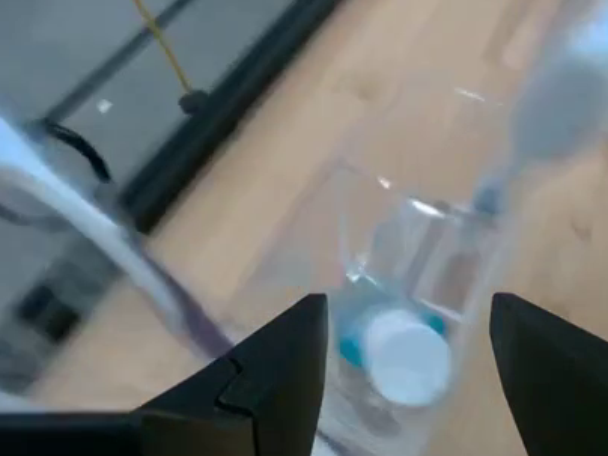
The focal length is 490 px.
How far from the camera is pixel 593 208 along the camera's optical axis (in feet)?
0.765

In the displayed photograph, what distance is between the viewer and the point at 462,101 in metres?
0.282

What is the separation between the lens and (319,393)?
0.095 meters

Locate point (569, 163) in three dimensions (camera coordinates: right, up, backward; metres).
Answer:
(0.145, 0.035, -0.250)

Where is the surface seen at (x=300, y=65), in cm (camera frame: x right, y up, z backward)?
(-0.2, 10.3, -31.1)

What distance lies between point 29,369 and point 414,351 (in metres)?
0.177

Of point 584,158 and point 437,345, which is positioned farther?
point 584,158

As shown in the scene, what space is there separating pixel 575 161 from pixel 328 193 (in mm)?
136

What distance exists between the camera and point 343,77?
0.992 ft

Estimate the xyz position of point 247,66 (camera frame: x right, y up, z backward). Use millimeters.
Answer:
(-33, 95, -294)

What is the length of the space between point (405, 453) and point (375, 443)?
12 mm

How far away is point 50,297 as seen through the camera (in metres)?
0.224

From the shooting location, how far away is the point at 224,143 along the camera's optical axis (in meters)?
0.280

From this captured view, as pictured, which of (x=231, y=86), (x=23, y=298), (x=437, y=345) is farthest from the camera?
(x=231, y=86)

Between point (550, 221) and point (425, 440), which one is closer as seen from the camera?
point (425, 440)

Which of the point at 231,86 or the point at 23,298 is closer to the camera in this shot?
the point at 23,298

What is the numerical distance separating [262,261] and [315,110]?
0.102 metres

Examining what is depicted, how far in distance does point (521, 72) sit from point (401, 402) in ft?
0.809

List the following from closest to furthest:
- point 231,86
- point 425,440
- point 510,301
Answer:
point 510,301 → point 425,440 → point 231,86

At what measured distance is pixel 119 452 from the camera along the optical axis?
38mm

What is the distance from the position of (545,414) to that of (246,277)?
171 mm

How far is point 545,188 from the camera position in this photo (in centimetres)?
24.3

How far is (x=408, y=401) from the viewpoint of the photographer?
12.2 centimetres
